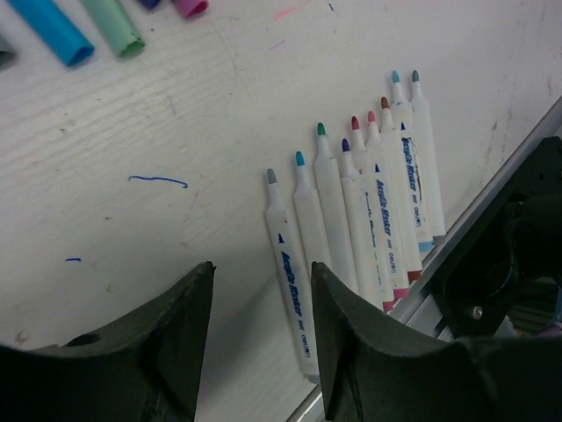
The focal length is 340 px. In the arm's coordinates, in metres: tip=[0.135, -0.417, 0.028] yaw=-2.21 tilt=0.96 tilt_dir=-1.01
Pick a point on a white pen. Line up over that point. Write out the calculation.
White pen: pixel (282, 224)
Where the gripper would land: (250, 265)
Error right in the picture ≈ 0.017 m
Error up in the picture ≈ 0.019 m
Picture right, in the arm's axes = (cos(yaw), sin(yaw)) = (cos(-2.21), sin(-2.21)) = (-0.597, -0.803)
Picture up, in the arm's axes = (-sin(yaw), cos(yaw)) = (0.803, -0.597)
Move = error right * picture right + error up * picture up = 0.017 * (-0.597, -0.803) + 0.019 * (0.803, -0.597) = (0.005, -0.025) m
New position = tip + move = (0.135, -0.417) + (0.005, -0.025) = (0.140, -0.442) m
Distance to move = sqrt(0.005^2 + (-0.025)^2) = 0.025 m
Lined up before the move (within 0.02 m)? 0.025 >= 0.02, so no
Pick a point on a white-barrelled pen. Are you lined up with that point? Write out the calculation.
White-barrelled pen: pixel (327, 170)
Where the gripper would land: (250, 265)
Error right in the picture ≈ 0.041 m
Error up in the picture ≈ 0.048 m
Picture right, in the arm's axes = (cos(yaw), sin(yaw)) = (cos(-2.21), sin(-2.21)) = (-0.597, -0.803)
Picture up, in the arm's axes = (-sin(yaw), cos(yaw)) = (0.803, -0.597)
Move = error right * picture right + error up * picture up = 0.041 * (-0.597, -0.803) + 0.048 * (0.803, -0.597) = (0.014, -0.062) m
New position = tip + move = (0.135, -0.417) + (0.014, -0.062) = (0.149, -0.479) m
Distance to move = sqrt(0.014^2 + (-0.062)^2) = 0.064 m
Lined up (within 0.02 m)? 0.064 >= 0.02, so no
